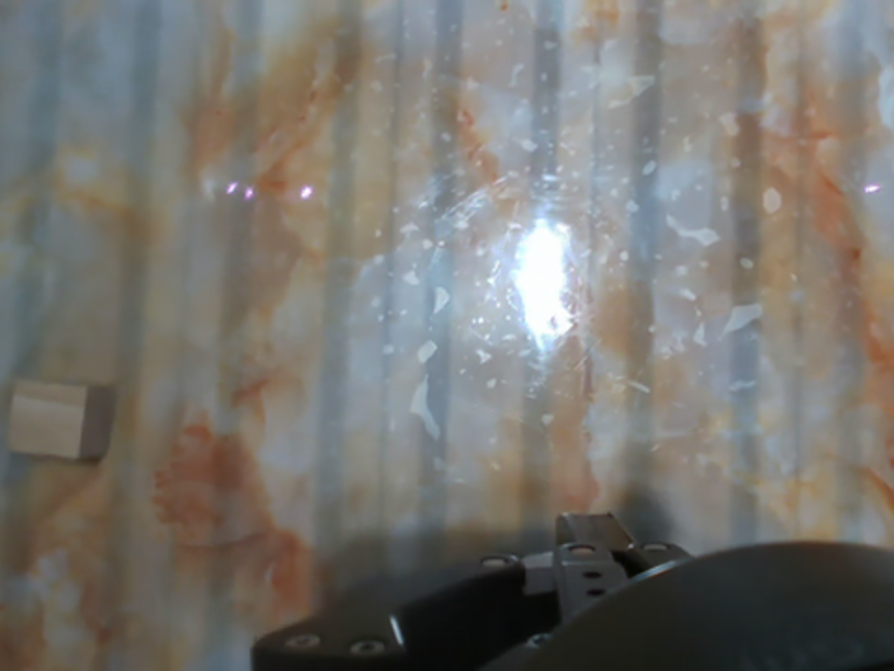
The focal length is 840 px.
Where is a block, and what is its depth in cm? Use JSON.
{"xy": [60, 412], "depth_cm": 34.1}
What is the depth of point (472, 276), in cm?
37.4
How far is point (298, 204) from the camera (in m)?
0.377
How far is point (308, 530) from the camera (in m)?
0.368
